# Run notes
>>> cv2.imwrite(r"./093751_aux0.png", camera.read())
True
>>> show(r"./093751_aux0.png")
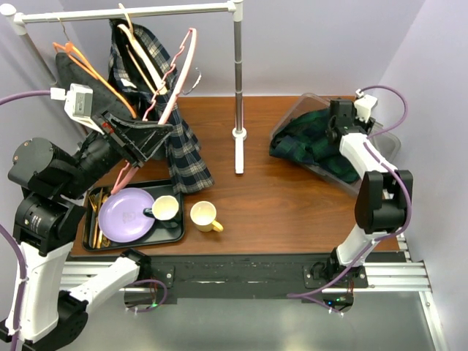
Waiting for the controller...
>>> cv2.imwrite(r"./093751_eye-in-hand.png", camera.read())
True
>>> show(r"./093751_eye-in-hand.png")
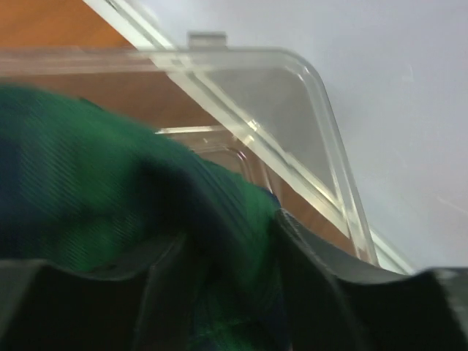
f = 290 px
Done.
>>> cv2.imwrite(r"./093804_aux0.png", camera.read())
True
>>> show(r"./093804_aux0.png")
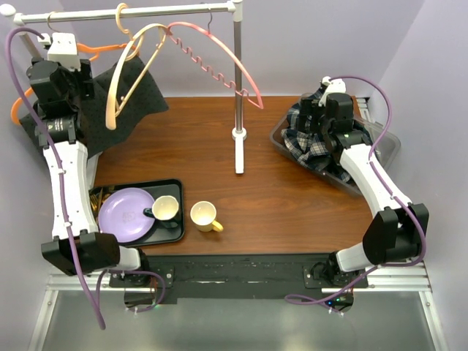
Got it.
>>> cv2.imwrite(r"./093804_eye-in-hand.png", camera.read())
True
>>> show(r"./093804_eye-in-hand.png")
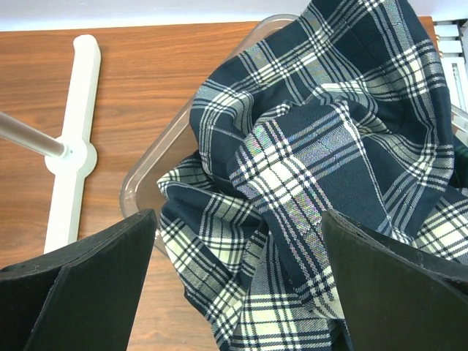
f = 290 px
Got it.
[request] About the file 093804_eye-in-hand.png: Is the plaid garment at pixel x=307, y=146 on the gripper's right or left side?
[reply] With the gripper as reference, the plaid garment at pixel x=307, y=146 sits to the right.
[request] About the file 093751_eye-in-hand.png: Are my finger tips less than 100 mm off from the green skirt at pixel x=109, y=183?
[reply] yes
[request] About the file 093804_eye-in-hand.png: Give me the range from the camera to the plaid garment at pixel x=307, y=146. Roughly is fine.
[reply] The distance between the lens and the plaid garment at pixel x=307, y=146 is 194 mm.
